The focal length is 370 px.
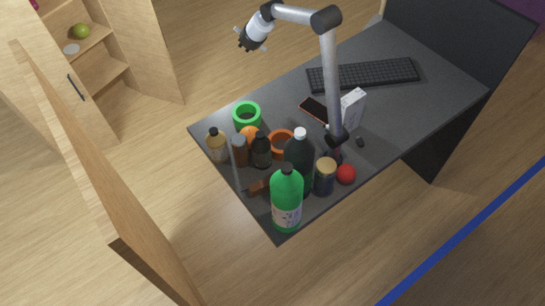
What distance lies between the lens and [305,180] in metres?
1.06

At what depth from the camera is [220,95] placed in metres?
2.44

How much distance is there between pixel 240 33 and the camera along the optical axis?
123.1 cm

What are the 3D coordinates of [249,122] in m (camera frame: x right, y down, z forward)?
(-0.081, -0.107, 1.293)

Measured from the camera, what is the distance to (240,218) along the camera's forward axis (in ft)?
6.37

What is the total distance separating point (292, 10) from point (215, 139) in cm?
45.9

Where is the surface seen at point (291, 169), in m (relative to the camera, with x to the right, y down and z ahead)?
(0.044, 0.040, 0.870)

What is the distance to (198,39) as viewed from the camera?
9.068 ft

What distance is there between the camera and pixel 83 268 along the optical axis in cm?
182.0

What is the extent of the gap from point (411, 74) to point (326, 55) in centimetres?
68.3

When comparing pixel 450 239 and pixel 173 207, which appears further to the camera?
pixel 173 207

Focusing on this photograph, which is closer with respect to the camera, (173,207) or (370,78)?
(370,78)

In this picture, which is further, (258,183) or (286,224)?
(258,183)

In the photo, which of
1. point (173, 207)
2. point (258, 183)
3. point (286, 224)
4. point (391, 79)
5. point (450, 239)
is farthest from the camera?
point (173, 207)

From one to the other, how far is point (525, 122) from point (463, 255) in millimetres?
1021

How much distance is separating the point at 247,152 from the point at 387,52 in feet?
2.58

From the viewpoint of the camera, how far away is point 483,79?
141.0 cm

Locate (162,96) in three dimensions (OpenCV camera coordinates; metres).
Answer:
(-0.725, -0.374, 2.400)

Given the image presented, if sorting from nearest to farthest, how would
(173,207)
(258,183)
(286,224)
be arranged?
(286,224) < (258,183) < (173,207)

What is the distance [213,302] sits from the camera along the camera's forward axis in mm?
1710

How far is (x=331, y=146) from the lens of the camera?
1.12 m

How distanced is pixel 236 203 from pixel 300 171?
41.01 inches

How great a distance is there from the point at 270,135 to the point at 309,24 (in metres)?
0.45
